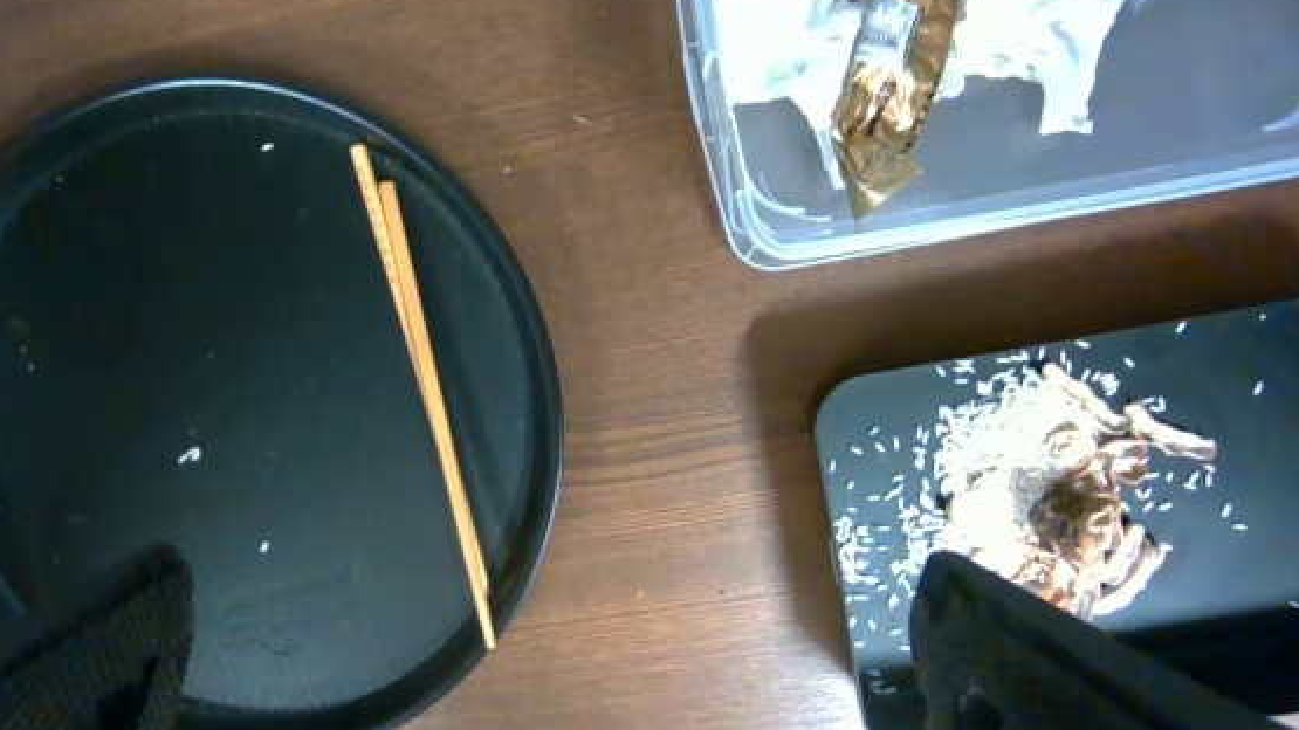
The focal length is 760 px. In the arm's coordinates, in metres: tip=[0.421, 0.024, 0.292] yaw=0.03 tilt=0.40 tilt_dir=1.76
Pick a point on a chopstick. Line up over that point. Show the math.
Chopstick: pixel (380, 197)
Spot straight below the gripper: (591, 357)
Error right in the image ~ -0.108 m
Error up in the image ~ 0.082 m
Image right, in the arm's axes = (cos(yaw), sin(yaw)) = (cos(0.03), sin(0.03)) = (1.000, 0.030)
Image up, in the arm's axes = (-sin(yaw), cos(yaw)) = (-0.030, 1.000)
Move = error right * image right + error up * image up = -0.108 * (1.000, 0.030) + 0.082 * (-0.030, 1.000) = (-0.110, 0.079) m
Goal = tip + move = (0.421, 0.024) + (-0.110, 0.079) = (0.311, 0.103) m
Length of the move = sqrt((-0.110)**2 + 0.079**2) = 0.135 m
Lined up to begin with (within 0.02 m)? 0.135 >= 0.02, so no
